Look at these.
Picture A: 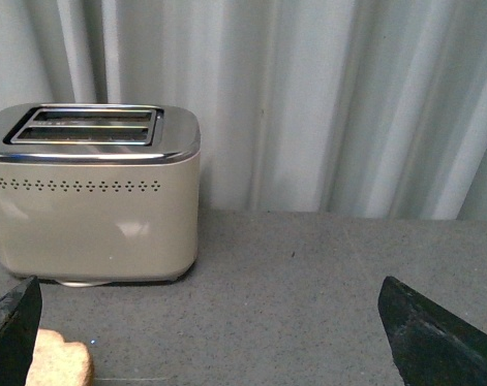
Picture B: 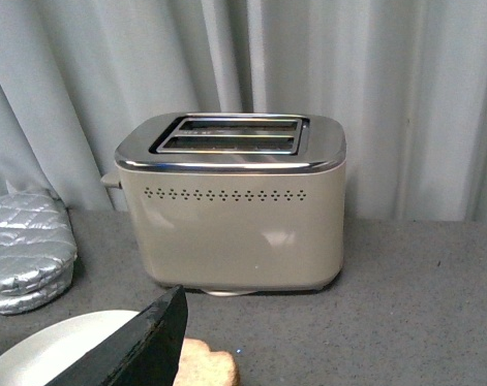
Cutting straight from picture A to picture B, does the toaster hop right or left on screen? Right.
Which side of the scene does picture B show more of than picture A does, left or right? Left.
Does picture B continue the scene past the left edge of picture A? Yes.
